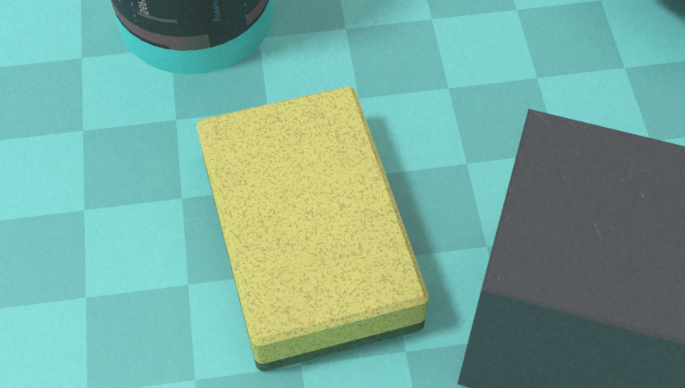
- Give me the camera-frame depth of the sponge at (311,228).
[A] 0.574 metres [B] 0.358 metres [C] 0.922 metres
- B
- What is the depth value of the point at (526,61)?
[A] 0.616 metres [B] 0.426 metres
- B
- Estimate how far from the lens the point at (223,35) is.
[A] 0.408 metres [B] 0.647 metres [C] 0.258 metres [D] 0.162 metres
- A
